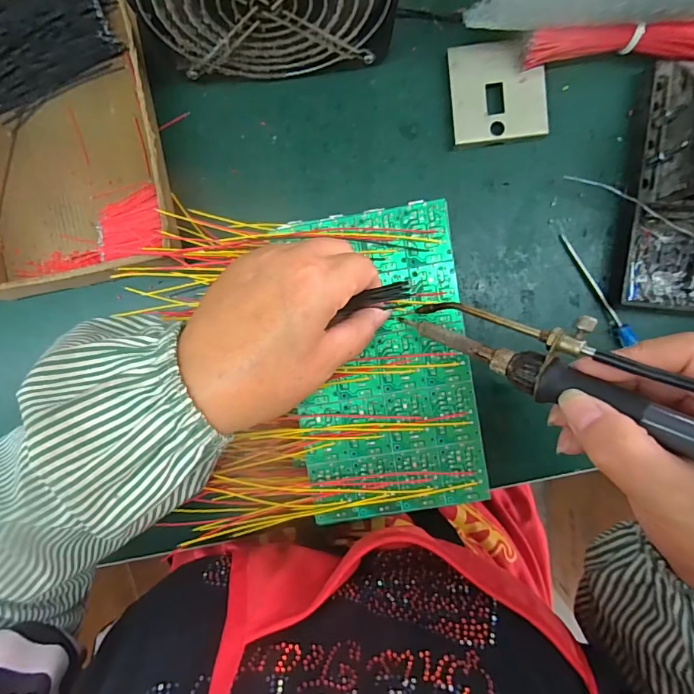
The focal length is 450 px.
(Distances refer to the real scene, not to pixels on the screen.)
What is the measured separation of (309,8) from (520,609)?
13.44 inches

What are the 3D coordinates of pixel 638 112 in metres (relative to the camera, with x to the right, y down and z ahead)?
(0.197, -0.160, 0.321)

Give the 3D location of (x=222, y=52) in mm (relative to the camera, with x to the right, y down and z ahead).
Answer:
(-80, -187, 278)

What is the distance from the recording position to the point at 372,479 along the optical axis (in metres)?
0.264

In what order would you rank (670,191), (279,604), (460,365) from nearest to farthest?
1. (279,604)
2. (460,365)
3. (670,191)

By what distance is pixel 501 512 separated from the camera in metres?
0.443

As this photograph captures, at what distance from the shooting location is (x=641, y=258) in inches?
12.90

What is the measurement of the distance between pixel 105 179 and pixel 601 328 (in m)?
0.380

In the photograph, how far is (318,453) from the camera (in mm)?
263

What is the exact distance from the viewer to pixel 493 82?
1.032 ft

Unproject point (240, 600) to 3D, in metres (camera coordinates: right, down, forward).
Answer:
(-0.053, 0.125, 0.216)

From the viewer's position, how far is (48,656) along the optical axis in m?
0.205

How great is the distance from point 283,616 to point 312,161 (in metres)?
0.287

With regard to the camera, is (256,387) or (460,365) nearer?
(256,387)

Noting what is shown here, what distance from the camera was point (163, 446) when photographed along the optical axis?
0.591ft

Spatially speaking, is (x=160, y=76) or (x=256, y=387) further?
(x=160, y=76)

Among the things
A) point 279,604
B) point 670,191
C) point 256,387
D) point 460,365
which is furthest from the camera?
point 670,191

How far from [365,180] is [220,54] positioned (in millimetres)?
124

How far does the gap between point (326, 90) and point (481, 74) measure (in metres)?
0.106

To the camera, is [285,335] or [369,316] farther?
[369,316]

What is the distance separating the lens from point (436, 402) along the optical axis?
0.263m

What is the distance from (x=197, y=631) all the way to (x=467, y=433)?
0.567 feet

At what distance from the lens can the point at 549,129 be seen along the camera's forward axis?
322 millimetres
